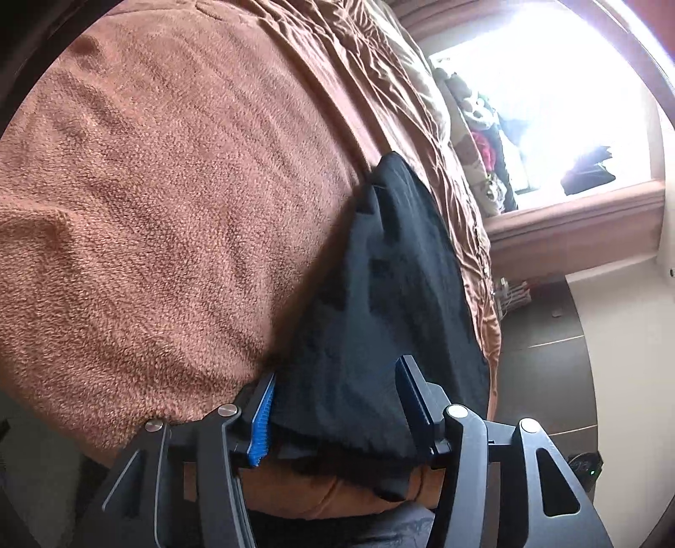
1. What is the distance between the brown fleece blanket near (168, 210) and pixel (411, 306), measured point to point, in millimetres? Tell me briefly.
I get 157 millimetres.
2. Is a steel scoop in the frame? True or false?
False
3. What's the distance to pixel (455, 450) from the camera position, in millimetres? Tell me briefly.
61 millimetres.
